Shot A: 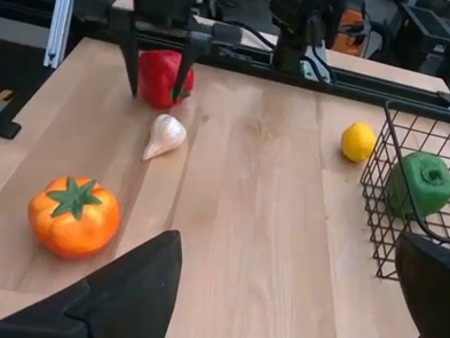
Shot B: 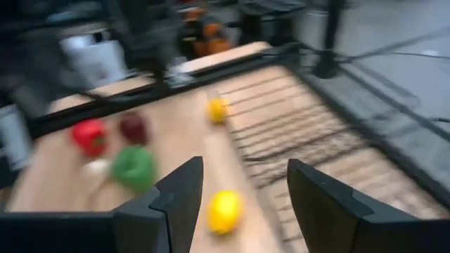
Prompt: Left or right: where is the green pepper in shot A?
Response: right

